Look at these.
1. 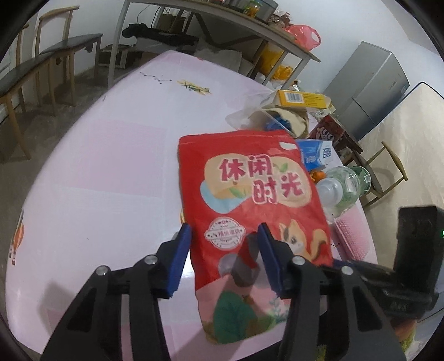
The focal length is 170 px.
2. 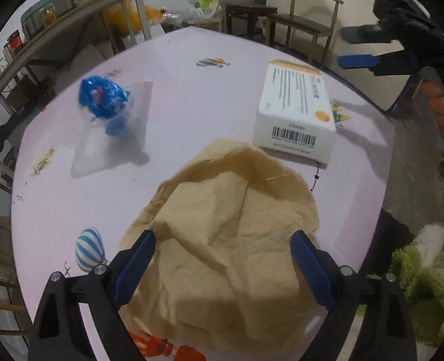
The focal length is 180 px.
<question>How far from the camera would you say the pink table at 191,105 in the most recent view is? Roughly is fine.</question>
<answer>Looking through the camera, the pink table at 191,105 in the most recent view is about 19 cm away.</answer>
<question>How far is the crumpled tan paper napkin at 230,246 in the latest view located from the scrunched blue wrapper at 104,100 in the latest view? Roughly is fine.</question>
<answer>Measured in 3D, the distance from the crumpled tan paper napkin at 230,246 in the latest view to the scrunched blue wrapper at 104,100 in the latest view is 14 cm.</answer>
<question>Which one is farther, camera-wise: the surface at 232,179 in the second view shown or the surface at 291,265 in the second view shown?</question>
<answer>Between the surface at 232,179 in the second view shown and the surface at 291,265 in the second view shown, the greater distance from the camera belongs to the surface at 232,179 in the second view shown.</answer>
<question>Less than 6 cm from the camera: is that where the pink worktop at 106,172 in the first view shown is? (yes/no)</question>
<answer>no</answer>
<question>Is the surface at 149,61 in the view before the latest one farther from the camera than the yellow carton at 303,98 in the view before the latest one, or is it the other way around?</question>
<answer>Between the yellow carton at 303,98 in the view before the latest one and the surface at 149,61 in the view before the latest one, the one that lies farther from the camera is the surface at 149,61 in the view before the latest one.</answer>
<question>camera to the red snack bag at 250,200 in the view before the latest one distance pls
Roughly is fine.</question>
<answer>In camera coordinates, the red snack bag at 250,200 in the view before the latest one has a depth of 14 cm.</answer>
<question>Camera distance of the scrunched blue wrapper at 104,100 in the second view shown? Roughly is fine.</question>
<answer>The range from the camera to the scrunched blue wrapper at 104,100 in the second view shown is 11 cm.</answer>
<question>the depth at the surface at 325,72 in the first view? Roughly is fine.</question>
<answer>In camera coordinates, the surface at 325,72 in the first view has a depth of 156 cm.</answer>
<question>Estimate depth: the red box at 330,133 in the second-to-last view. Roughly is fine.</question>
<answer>The depth at the red box at 330,133 in the second-to-last view is 32 cm.</answer>
